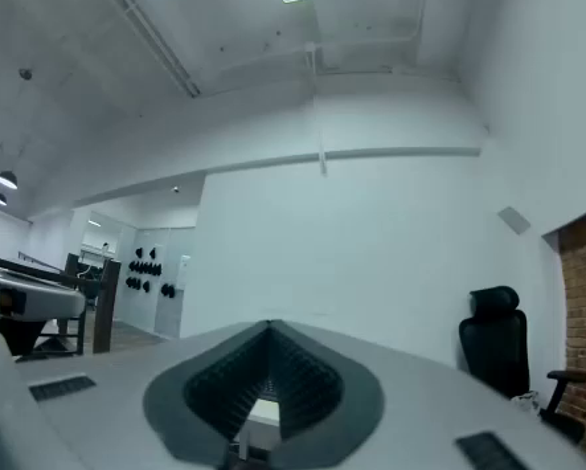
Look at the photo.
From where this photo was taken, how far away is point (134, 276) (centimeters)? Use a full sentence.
The estimated depth of point (134, 276) from the camera is 372.1 centimeters.

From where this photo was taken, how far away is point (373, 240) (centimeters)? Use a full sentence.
The estimated depth of point (373, 240) from the camera is 120.0 centimeters.

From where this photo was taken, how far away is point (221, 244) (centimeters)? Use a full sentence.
The estimated depth of point (221, 244) from the camera is 140.1 centimeters.

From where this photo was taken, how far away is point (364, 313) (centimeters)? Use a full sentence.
The estimated depth of point (364, 313) from the camera is 108.8 centimeters.

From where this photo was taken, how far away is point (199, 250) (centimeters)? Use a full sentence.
The estimated depth of point (199, 250) from the camera is 142.5 centimeters.

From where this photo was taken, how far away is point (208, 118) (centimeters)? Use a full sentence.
The estimated depth of point (208, 118) from the camera is 185.5 centimeters.

